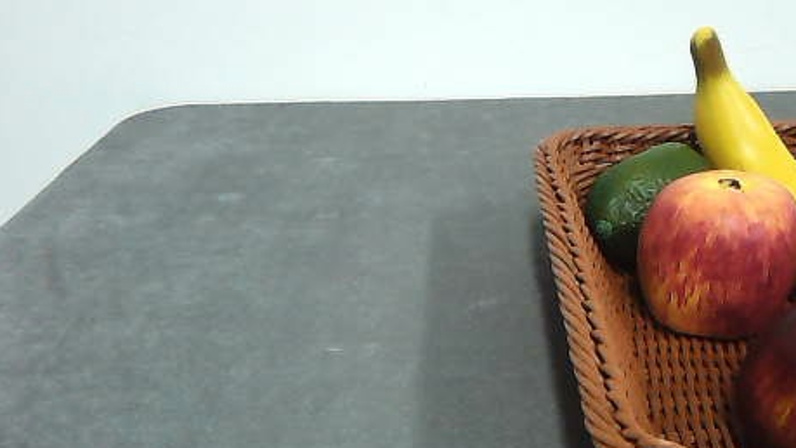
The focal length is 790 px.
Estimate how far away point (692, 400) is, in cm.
31.8
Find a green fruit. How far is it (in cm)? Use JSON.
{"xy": [625, 191], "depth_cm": 38.5}
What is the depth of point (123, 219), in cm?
48.8
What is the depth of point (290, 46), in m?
0.669
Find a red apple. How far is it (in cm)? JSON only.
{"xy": [720, 240], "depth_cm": 31.8}
